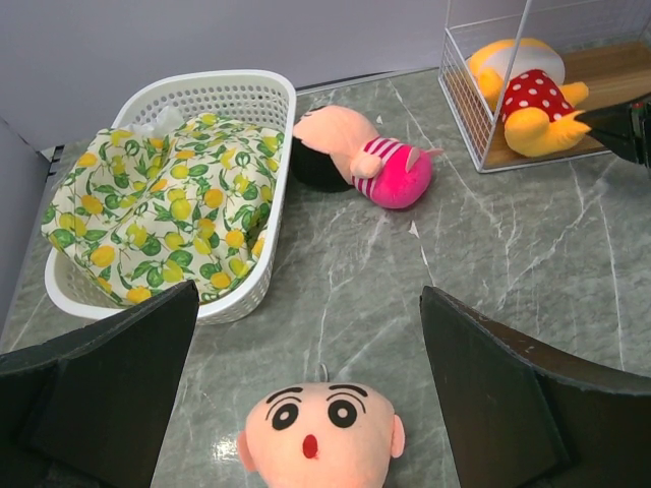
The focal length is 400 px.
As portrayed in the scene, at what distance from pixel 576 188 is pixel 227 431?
1.567ft

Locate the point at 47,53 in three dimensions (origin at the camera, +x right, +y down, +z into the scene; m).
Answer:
(-0.372, -0.260, 0.529)

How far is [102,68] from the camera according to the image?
0.559 meters

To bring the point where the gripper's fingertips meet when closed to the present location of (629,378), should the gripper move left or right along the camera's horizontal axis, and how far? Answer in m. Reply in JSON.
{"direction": "right", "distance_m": 0.057}

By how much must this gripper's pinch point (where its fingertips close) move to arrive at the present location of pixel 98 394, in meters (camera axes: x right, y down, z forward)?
(-0.043, 0.015, -0.064)

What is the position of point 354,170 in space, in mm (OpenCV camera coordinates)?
(34, -86, 451)

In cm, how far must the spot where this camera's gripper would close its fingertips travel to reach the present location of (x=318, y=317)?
28.8

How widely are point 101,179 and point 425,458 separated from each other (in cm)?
44.3

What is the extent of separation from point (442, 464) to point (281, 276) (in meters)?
0.250

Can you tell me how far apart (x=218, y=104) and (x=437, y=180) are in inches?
12.76

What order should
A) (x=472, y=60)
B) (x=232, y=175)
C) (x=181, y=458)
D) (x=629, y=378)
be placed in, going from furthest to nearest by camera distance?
(x=472, y=60), (x=232, y=175), (x=181, y=458), (x=629, y=378)

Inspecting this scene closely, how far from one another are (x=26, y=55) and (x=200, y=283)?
408mm

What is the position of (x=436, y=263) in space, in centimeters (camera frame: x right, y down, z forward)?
(12.6, 1.9, 44.7)

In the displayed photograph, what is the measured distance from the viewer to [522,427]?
7.3 cm

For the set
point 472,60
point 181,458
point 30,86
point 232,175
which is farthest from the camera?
point 30,86

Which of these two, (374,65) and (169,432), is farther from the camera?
(374,65)

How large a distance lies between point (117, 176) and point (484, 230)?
17.13 inches

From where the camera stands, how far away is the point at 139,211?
414 millimetres

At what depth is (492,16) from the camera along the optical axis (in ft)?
1.856

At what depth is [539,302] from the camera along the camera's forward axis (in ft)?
1.342

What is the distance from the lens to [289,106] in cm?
48.7

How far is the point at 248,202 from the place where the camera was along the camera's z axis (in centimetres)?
44.5

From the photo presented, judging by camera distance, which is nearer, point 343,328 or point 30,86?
point 343,328

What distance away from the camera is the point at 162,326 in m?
0.118

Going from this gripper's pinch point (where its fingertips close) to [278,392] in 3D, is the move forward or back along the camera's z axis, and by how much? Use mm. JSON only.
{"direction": "forward", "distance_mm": 175}

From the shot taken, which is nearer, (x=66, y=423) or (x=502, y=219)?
(x=66, y=423)

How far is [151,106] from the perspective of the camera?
551 millimetres
